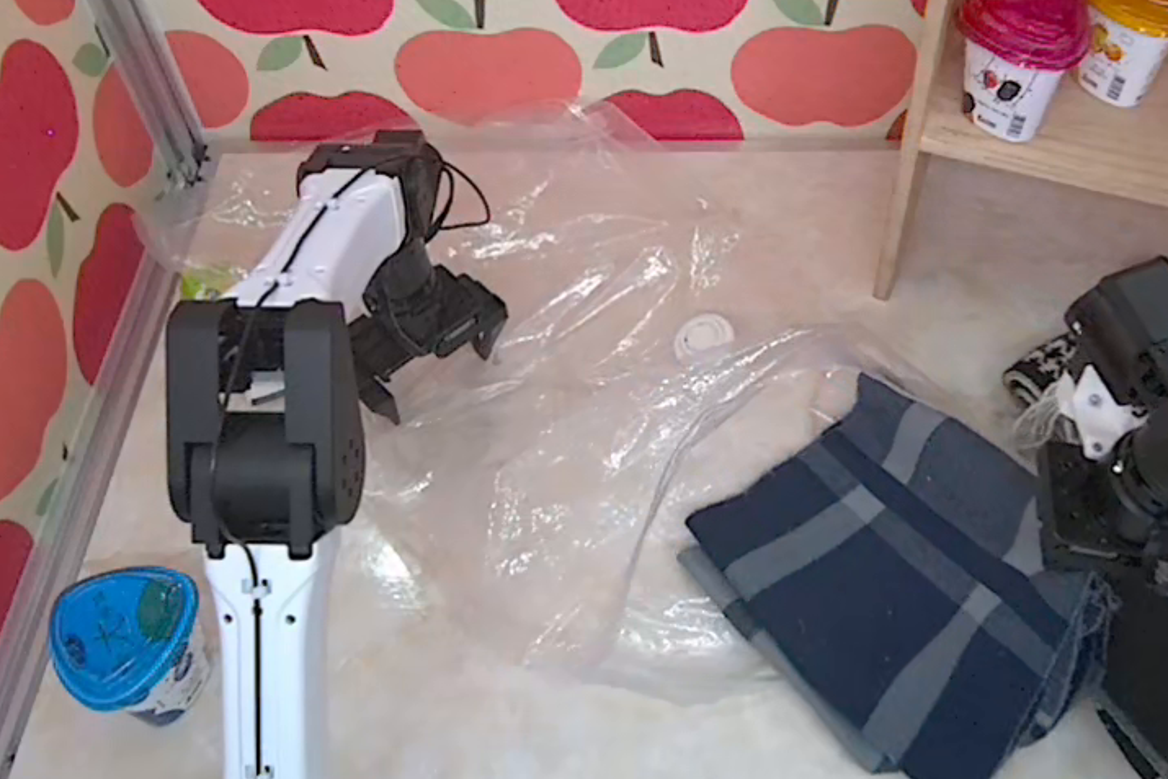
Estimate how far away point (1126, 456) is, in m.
0.672
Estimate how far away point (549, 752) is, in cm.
85.2
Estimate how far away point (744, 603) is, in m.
0.888
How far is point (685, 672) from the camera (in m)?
0.898
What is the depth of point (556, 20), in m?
1.156
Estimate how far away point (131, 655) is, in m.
0.789
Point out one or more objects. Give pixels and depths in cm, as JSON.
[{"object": "pink lid cup", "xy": [1020, 30], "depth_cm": 87.1}, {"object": "yellow lid cup", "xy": [1134, 5], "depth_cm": 89.1}]
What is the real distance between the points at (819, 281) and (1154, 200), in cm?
31.6
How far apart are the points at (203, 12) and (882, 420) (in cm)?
74.7
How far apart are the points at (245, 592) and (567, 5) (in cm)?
66.7
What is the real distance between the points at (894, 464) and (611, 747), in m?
0.298
